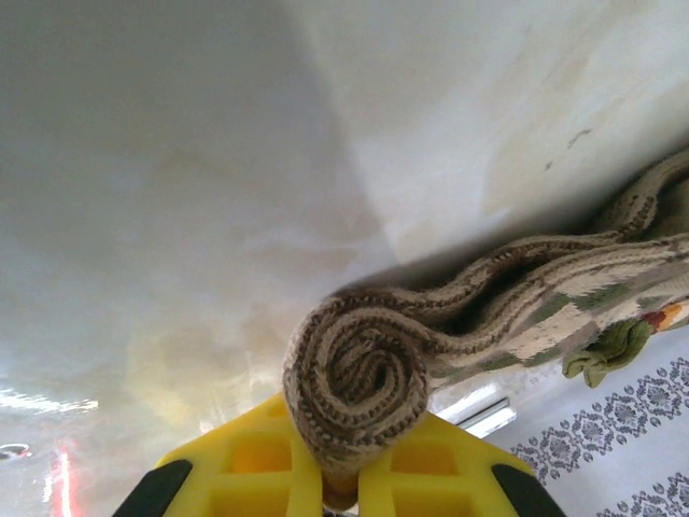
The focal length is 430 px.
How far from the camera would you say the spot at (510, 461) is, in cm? About 6.5 centimetres
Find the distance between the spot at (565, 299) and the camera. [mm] About 87 millimetres
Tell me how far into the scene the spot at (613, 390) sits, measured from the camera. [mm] About 704 millimetres
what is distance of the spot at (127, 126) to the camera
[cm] About 3.5 centimetres
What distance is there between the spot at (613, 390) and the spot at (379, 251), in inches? About 31.9 inches
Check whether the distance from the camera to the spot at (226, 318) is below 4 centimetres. No
